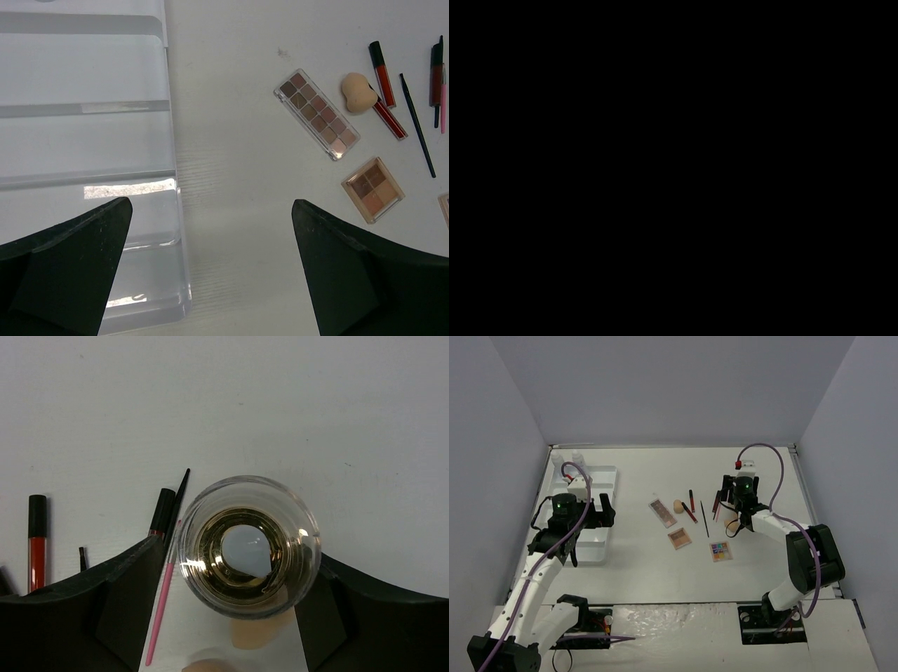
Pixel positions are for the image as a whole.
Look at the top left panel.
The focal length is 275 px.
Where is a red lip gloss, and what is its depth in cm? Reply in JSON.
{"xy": [389, 119], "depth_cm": 38.6}
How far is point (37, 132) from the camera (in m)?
0.303
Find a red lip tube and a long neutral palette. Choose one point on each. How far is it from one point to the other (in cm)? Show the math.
Red lip tube: pixel (383, 64), depth ≈ 39.7 cm
Long neutral palette: pixel (317, 114), depth ≈ 37.2 cm
Difference across the image ≈ 13.1 cm
Depth difference = 39.7 - 37.2 = 2.5 cm
Total distance = √(difference across the image² + depth difference²) = √(13.1² + 2.5²) = 13.3 cm
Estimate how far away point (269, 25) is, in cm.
38.3
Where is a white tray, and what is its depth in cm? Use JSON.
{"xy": [84, 147], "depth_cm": 31.0}
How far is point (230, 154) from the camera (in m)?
0.344
